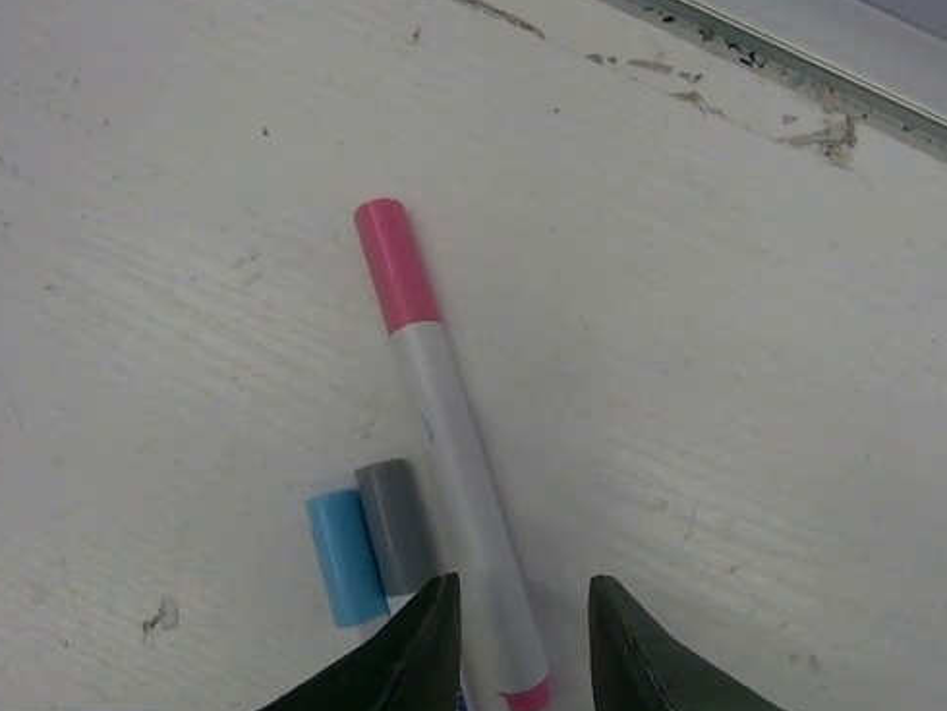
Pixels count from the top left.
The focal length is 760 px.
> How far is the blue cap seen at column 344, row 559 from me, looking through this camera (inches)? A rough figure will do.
7 inches
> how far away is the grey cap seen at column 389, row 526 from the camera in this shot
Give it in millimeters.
172 millimeters
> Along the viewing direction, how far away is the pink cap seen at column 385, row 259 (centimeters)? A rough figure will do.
17 centimeters
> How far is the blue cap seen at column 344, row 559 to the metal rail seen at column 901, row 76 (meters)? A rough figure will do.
0.18 meters
